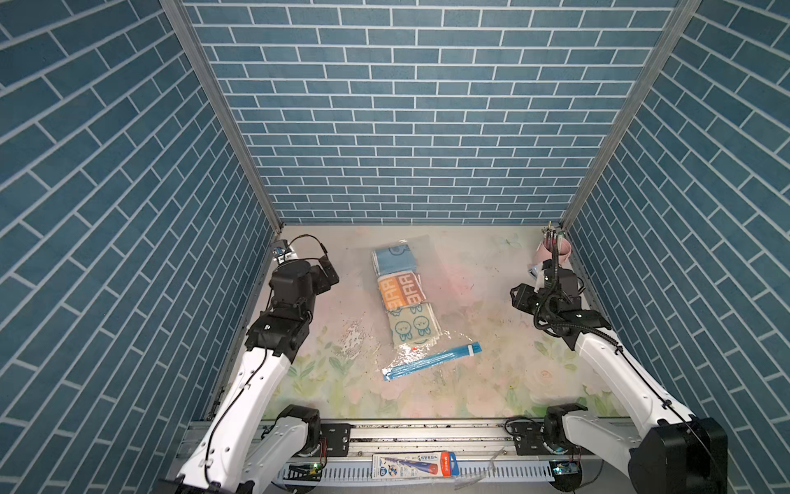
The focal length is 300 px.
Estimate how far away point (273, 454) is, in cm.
52.9
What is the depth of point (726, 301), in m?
0.638
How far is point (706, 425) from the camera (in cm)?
40.6
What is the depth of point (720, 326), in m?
0.649
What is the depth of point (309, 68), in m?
0.822
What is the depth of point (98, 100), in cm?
54.6
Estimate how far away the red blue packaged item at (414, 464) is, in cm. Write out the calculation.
Physical span ≈ 20.6 cm
Opposite edges: (371, 466), (458, 463)
Span in pixels = sqrt((458 - 371)^2 + (466 - 463)^2) = 87 px
Distance from the camera = focal length * physical span / span in pixels = 300 * 20.6 / 87 = 71.0 cm
